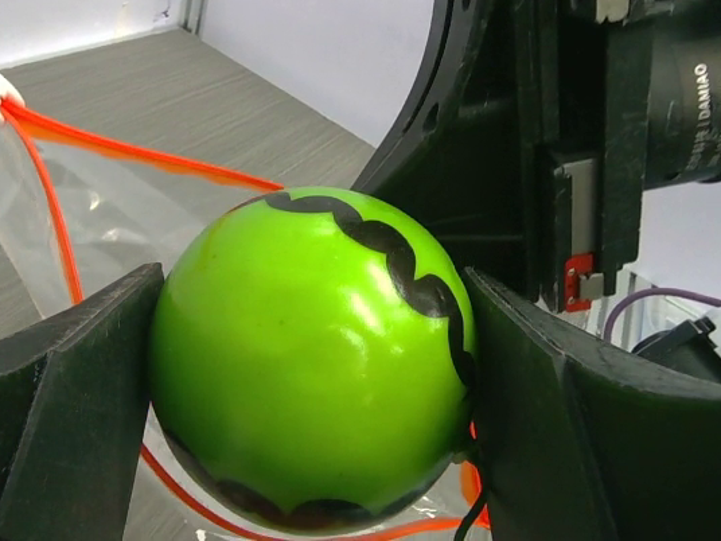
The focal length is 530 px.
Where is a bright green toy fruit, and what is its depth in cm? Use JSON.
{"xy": [311, 353], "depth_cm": 9.7}
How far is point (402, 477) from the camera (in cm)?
10.0
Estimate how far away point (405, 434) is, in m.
0.099
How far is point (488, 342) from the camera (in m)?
0.118
